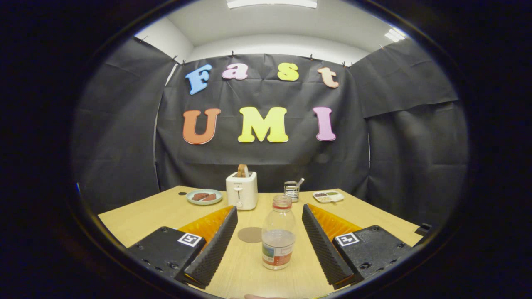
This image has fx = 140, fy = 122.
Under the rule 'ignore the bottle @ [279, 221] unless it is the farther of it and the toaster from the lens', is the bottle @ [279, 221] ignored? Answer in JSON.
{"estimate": "yes"}

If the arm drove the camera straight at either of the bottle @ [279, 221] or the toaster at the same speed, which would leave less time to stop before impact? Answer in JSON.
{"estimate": "the bottle"}

